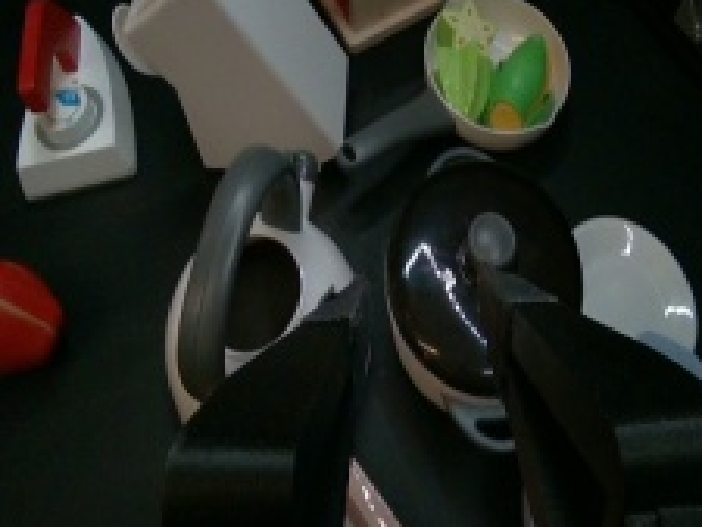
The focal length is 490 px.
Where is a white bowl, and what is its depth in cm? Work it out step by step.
Position in the image: (513, 20)
Edge pixels: (425, 70), (569, 70)
Size in the image = 569 − 425 = 144 px
Real size ≈ 11.5 cm
Distance = focal length × real size / size in the image = 490 × 11.5 / 144 = 39.1 cm
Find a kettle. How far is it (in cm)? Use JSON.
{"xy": [260, 266], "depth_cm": 27.8}
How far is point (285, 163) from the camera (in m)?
0.246
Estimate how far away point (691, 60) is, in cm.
42.9
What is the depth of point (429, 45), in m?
0.395
